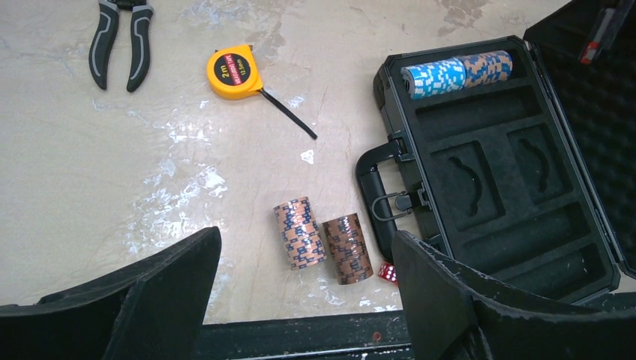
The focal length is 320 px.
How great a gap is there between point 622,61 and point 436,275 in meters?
0.472

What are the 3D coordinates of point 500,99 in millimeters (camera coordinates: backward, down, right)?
(-419, -107, 232)

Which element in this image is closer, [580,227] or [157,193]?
[157,193]

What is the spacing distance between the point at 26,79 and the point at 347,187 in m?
0.363

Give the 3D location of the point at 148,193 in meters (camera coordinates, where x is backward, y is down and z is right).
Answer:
(-0.340, 0.013, -0.183)

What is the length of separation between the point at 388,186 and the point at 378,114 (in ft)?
0.307

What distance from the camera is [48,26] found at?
1.152 feet

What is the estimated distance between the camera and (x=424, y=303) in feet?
0.336

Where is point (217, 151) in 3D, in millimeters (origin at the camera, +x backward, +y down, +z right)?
(-363, -34, -117)

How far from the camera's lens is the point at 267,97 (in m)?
0.382

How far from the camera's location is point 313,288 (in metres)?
0.356

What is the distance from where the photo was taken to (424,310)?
102 millimetres

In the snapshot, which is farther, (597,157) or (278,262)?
(597,157)

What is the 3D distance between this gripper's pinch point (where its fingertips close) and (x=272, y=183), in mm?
227

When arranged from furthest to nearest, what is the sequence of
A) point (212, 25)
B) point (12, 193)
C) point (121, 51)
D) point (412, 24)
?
point (412, 24), point (212, 25), point (121, 51), point (12, 193)

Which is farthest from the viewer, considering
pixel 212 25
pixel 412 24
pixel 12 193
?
pixel 412 24

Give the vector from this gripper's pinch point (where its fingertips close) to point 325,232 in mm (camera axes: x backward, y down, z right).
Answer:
(-198, 30, 11)

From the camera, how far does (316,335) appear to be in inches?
13.77

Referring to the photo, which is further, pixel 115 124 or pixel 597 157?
pixel 597 157

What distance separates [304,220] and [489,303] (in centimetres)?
26.8

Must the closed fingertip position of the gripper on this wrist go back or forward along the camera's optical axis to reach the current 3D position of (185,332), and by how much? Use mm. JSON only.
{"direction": "back", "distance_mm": 39}

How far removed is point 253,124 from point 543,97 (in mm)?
365

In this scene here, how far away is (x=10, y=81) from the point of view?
33.3cm

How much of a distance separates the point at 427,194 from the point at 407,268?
0.791ft

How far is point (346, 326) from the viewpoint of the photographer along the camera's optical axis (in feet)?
1.173

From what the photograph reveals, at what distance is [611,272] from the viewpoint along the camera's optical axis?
37.7cm

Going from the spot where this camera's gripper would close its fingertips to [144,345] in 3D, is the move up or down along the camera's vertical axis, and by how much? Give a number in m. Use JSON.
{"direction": "down", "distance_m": 0.018}
